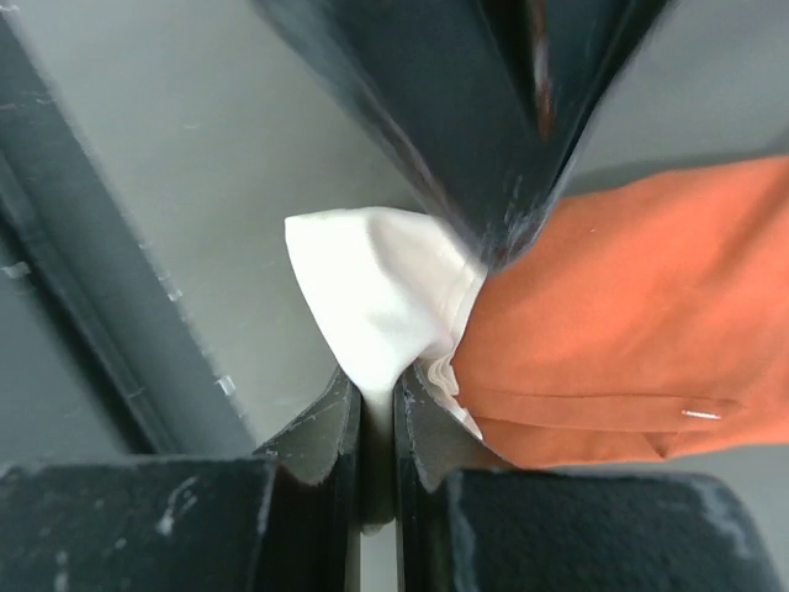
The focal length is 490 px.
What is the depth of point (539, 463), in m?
0.149
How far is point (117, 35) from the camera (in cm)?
15.0
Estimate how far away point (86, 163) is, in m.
0.155
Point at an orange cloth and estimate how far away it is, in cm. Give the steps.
Location: (631, 342)
Edges: (611, 192), (647, 458)
Size in pixels = √((647 − 611)² + (458 − 192)²) = 268 px
Real size ≈ 8.1 cm
Depth = focal length × real size ÷ size in pixels = 490 × 8.1 ÷ 268 = 14.8 cm
